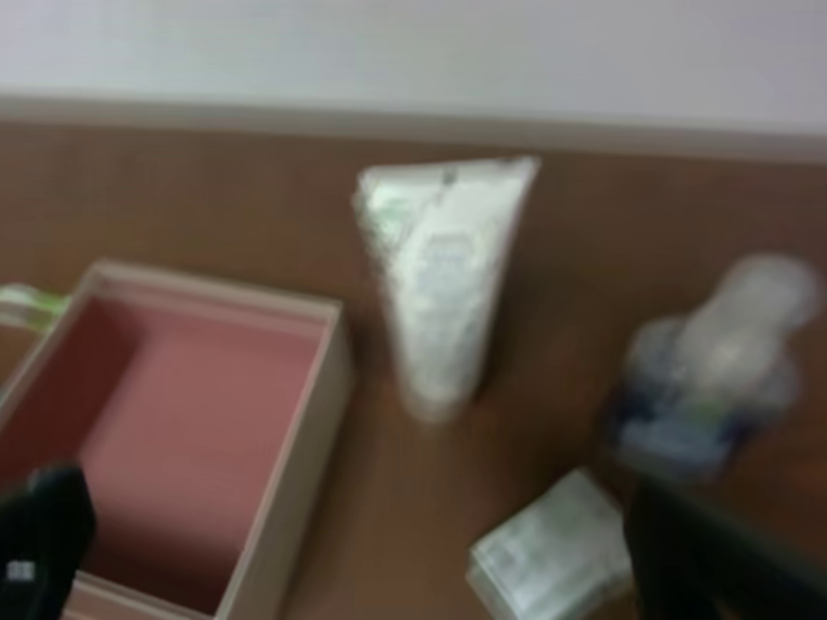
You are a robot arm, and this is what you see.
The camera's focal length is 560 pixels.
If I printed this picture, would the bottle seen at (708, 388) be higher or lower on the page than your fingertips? higher
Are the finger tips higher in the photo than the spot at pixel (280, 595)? yep
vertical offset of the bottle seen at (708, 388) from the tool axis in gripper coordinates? down by 3.2 inches
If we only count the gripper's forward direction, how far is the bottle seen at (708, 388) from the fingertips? 6.6 inches
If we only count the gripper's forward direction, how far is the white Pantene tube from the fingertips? 7.1 inches
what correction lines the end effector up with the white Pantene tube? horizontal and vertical right by 1.5 inches, then up by 0.2 inches
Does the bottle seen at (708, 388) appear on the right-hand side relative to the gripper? yep
